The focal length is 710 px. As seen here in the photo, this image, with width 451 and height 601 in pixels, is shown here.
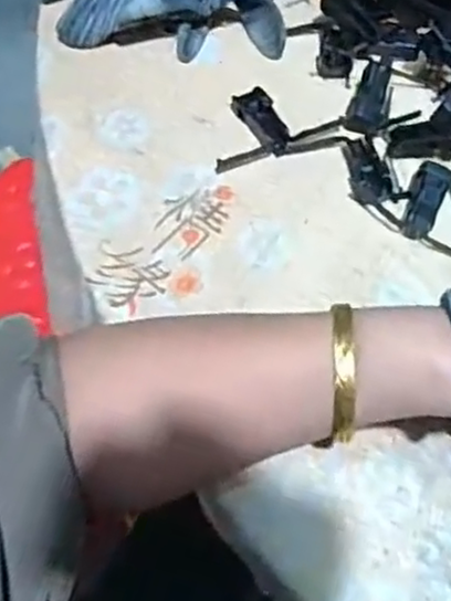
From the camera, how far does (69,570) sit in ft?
0.990

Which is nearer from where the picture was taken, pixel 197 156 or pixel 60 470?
pixel 60 470

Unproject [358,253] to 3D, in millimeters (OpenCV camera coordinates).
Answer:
(74, -27, 392)

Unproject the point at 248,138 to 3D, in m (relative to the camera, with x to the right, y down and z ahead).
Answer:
(0.014, -0.100, 0.430)

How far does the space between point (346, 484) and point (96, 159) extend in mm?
225

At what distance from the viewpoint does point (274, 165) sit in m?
0.421

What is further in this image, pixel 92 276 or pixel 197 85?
pixel 197 85

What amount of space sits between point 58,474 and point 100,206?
16.8 centimetres

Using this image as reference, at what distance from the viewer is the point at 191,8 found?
43.2cm

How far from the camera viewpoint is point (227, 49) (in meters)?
0.460

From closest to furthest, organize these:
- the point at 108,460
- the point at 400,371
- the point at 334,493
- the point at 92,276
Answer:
the point at 400,371, the point at 108,460, the point at 334,493, the point at 92,276

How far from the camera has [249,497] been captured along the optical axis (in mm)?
338

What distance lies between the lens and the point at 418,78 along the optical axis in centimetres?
45.8

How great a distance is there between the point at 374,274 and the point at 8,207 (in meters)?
0.498

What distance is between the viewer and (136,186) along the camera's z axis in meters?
0.416

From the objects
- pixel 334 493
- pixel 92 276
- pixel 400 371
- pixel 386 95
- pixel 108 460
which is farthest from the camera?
pixel 386 95

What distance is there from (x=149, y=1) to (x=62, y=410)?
26.3cm

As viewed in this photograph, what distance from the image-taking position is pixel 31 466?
285mm

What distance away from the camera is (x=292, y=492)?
1.115 ft

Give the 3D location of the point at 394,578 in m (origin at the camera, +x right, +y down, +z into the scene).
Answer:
(0.072, 0.113, 0.326)

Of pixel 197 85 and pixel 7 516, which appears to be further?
pixel 197 85

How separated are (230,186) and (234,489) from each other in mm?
167

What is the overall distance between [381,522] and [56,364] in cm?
15.7
